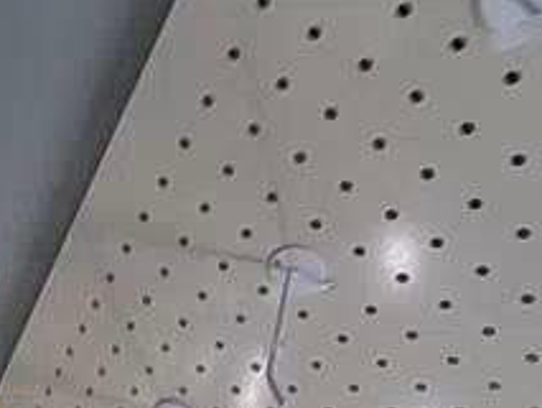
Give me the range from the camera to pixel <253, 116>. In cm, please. 29.5 centimeters
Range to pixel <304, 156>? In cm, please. 30.2 centimeters
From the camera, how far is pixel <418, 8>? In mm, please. 261 millimeters
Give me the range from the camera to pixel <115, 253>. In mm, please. 353 millimeters
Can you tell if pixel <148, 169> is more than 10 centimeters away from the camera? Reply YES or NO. YES
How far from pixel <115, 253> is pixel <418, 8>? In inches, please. 8.9 inches
